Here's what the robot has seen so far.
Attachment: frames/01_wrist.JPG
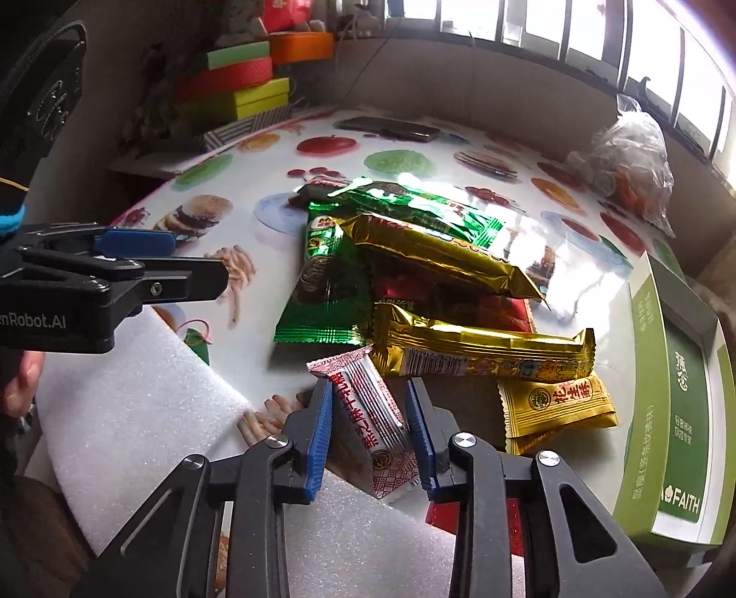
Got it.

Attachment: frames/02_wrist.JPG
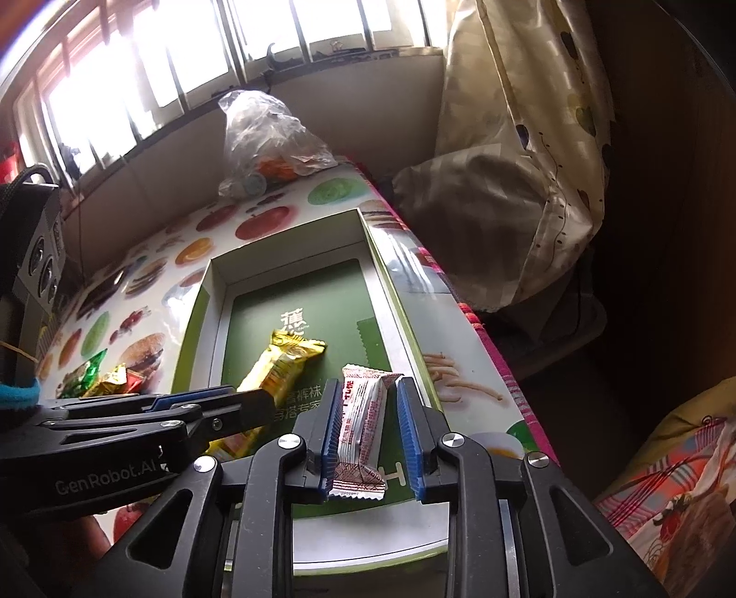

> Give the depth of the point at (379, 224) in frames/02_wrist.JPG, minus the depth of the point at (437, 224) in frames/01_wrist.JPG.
11.5 cm
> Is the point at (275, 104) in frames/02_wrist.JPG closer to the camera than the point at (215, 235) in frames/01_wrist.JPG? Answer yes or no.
no
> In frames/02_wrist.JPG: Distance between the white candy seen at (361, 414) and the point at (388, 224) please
approximately 20.5 cm
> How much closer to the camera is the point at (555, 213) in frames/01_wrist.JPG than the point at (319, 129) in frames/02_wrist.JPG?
24.9 cm
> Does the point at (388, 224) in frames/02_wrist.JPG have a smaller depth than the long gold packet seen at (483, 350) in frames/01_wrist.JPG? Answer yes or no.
no
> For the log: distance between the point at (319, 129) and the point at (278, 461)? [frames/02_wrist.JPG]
approximately 61.6 cm
